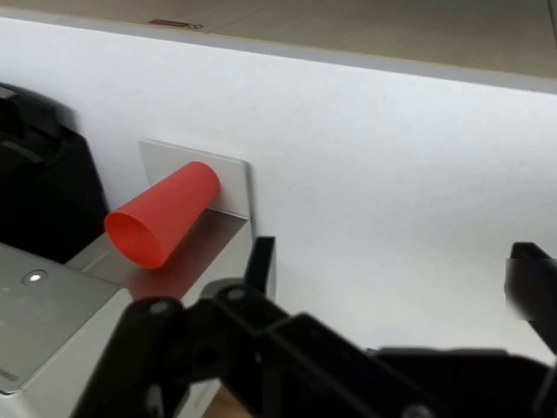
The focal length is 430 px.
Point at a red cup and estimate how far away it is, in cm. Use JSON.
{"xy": [147, 227], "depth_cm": 50.3}
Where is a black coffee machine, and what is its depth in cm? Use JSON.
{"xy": [18, 194], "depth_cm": 63.7}
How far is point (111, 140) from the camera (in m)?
0.703
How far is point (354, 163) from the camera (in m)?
0.555
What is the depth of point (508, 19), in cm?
74.7
